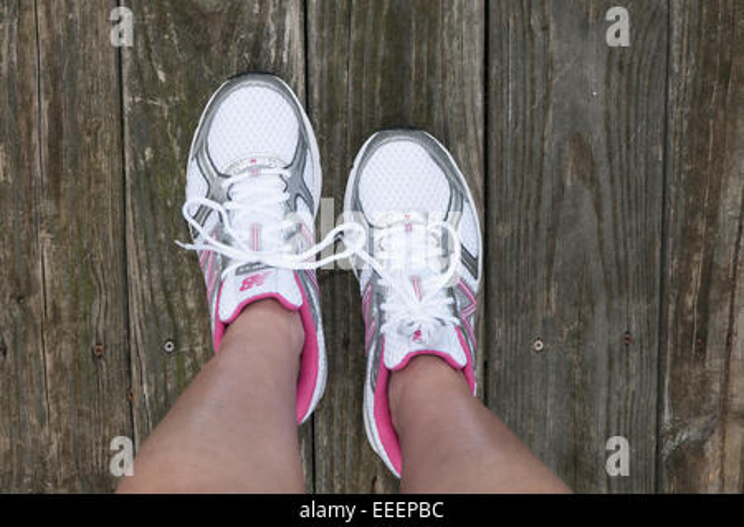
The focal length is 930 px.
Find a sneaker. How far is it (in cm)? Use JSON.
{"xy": [260, 212], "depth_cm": 68.9}
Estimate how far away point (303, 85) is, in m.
0.707
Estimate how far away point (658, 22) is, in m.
0.701
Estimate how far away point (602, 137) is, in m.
0.714
